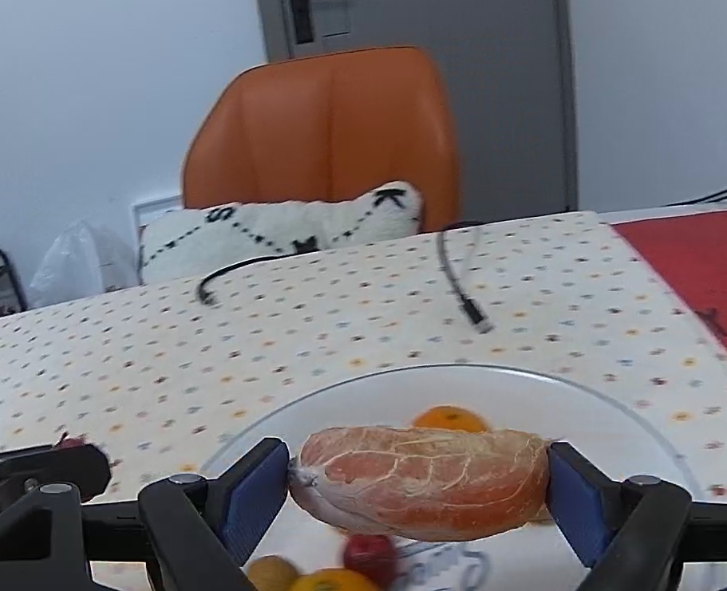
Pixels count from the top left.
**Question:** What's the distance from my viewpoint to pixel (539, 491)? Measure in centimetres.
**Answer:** approx. 11.6 cm

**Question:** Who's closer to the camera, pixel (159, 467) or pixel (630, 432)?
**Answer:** pixel (630, 432)

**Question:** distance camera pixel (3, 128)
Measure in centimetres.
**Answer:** approx. 157.6 cm

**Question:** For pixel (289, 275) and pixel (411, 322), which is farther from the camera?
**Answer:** pixel (289, 275)

